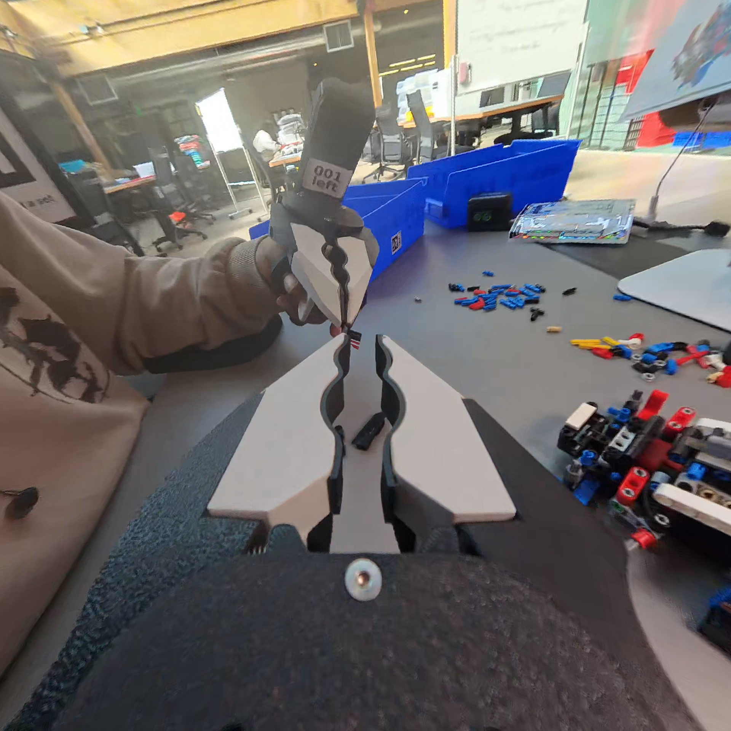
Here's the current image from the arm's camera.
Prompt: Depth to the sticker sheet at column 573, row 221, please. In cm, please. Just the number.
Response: 48.4

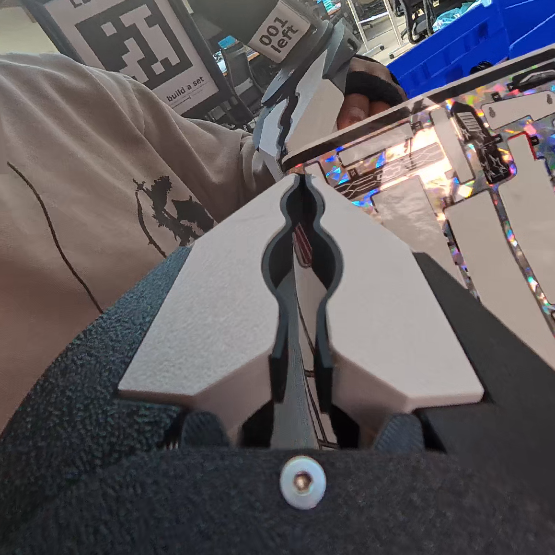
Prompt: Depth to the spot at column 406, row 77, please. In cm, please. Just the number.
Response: 49.8

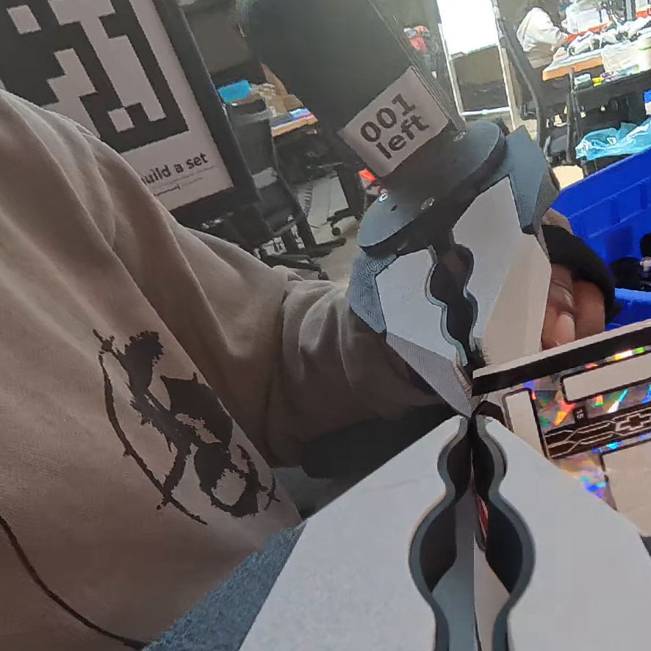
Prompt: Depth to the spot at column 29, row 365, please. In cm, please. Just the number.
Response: 30.0

